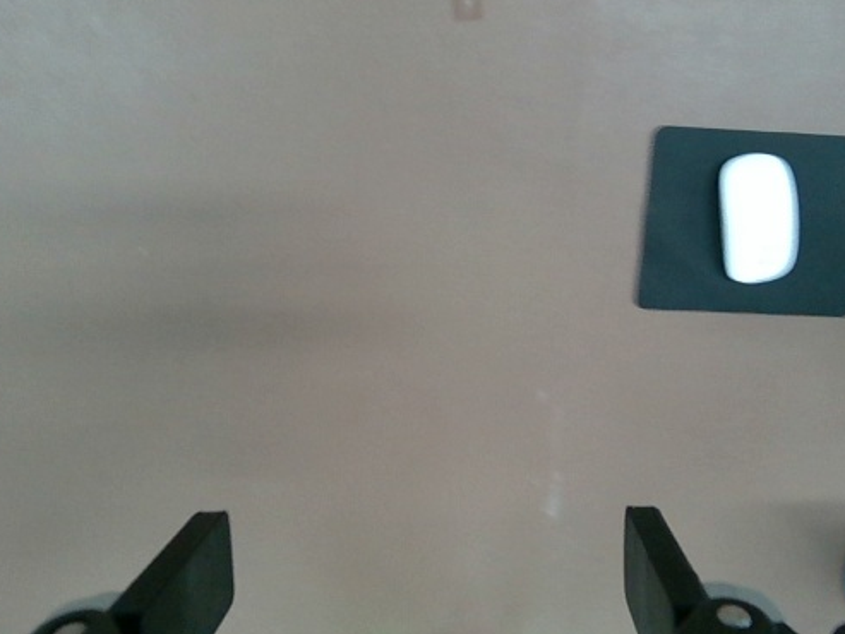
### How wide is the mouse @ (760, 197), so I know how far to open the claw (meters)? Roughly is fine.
~0.06 meters

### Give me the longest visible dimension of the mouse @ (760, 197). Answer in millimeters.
~111 millimeters

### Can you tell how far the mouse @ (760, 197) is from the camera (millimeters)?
~556 millimeters

